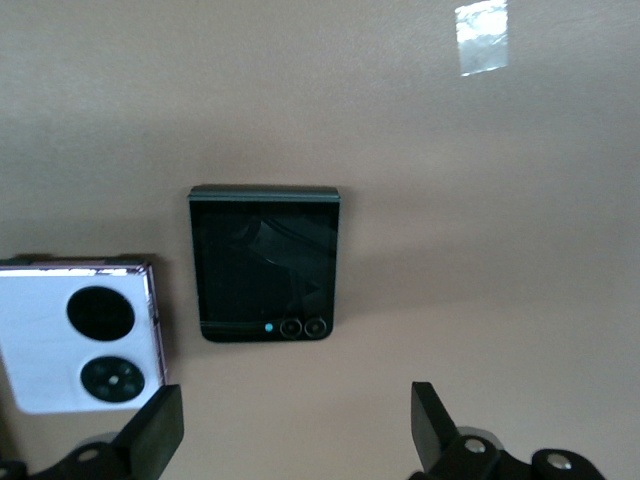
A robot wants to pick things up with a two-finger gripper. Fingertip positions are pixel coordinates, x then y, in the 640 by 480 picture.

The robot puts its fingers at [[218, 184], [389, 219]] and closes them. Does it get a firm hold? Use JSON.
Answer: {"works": false, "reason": "finger_hits_object"}

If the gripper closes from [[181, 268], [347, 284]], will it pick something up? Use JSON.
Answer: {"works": true}

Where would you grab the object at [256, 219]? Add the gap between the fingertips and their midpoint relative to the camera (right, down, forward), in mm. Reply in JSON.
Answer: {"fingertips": [[179, 267], [349, 265]], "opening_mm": 90, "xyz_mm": [-30, 12, 206]}

